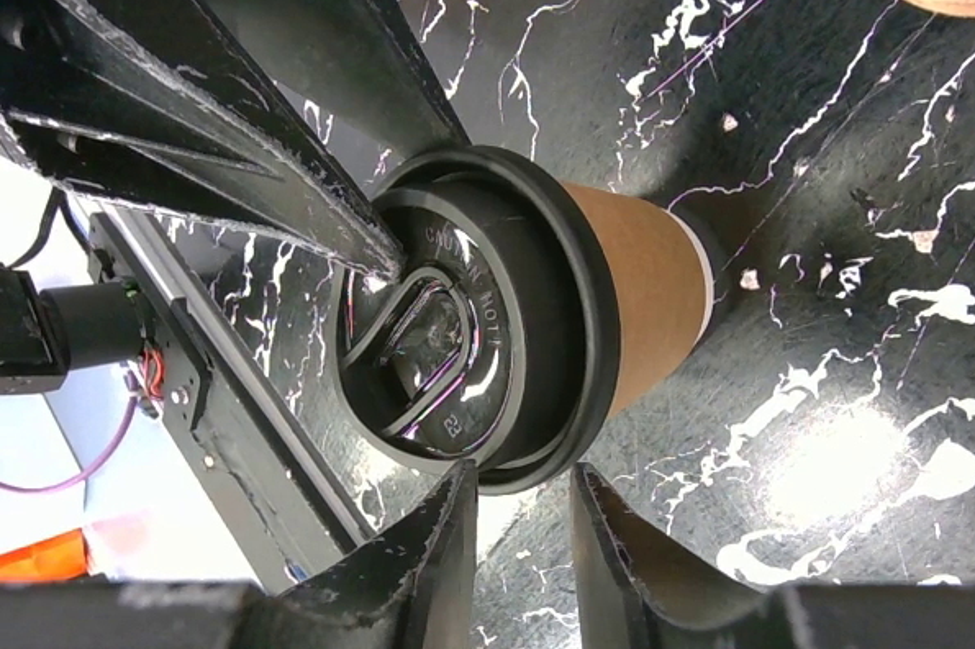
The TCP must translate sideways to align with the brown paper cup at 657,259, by 38mm to the right.
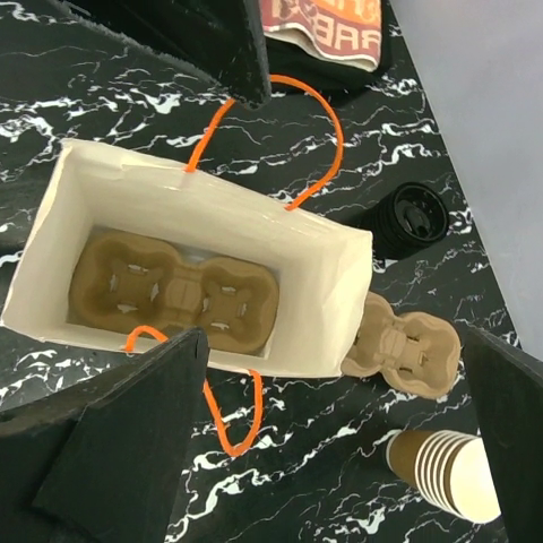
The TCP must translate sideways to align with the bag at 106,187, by 162mm to the left.
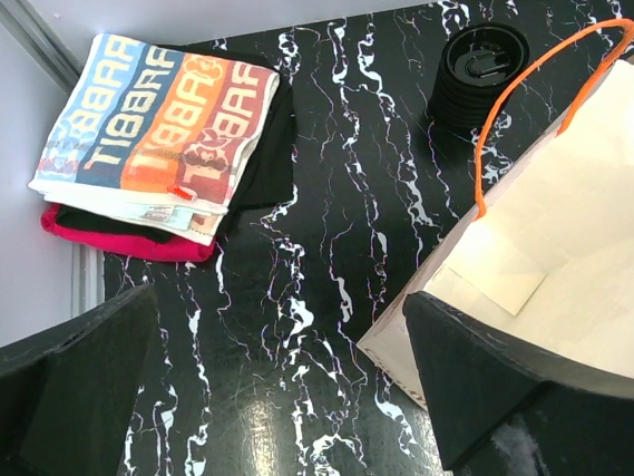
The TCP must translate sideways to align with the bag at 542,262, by 277mm to the right.
